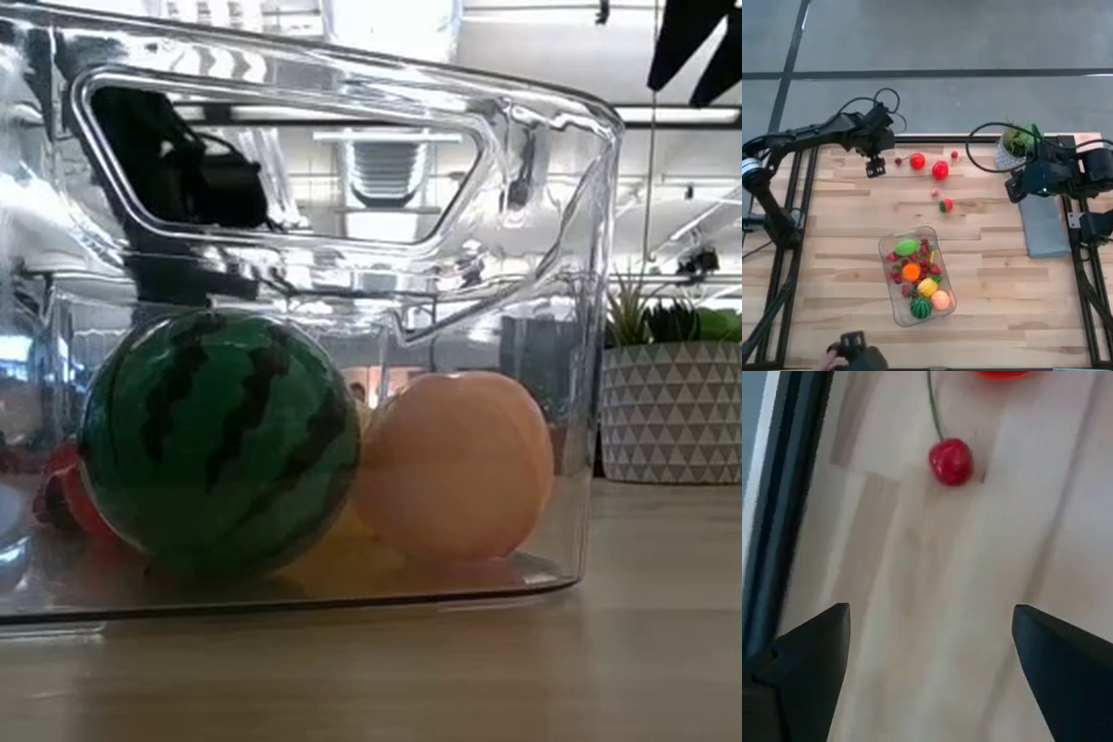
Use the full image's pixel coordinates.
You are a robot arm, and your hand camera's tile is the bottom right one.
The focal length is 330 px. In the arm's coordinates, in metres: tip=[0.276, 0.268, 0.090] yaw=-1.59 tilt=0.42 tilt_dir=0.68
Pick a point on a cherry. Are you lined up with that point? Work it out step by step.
Cherry: at (951, 463)
Where the gripper would land: (960, 590)
Error right in the image ≈ -0.002 m
Error up in the image ≈ 0.064 m
Image right, in the arm's axes = (cos(yaw), sin(yaw)) = (cos(-1.59), sin(-1.59)) = (-0.019, -1.000)
Image up, in the arm's axes = (-sin(yaw), cos(yaw)) = (1.000, -0.019)
Move = error right * image right + error up * image up = -0.002 * (-0.019, -1.000) + 0.064 * (1.000, -0.019) = (0.064, 0.001) m
Goal = tip + move = (0.276, 0.268) + (0.064, 0.001) = (0.340, 0.269) m
Distance to move = sqrt(0.064^2 + 0.001^2) = 0.064 m
Lined up (within 0.02 m)? 0.064 >= 0.02, so no
